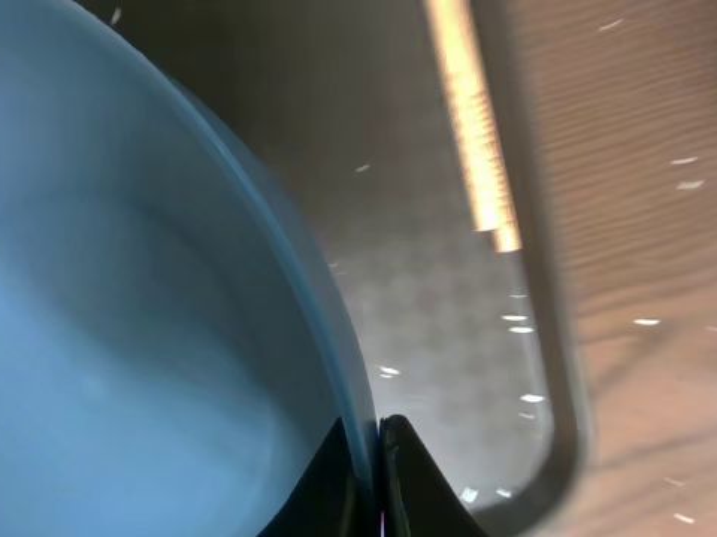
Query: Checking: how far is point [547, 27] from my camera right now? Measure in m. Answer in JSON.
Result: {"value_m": 0.230}
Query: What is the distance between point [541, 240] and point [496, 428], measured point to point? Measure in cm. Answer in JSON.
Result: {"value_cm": 9.2}
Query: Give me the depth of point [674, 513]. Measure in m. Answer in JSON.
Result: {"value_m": 0.251}
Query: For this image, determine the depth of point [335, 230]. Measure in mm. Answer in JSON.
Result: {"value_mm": 211}
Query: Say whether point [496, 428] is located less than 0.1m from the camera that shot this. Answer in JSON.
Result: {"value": false}
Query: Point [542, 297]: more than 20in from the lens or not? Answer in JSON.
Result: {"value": false}
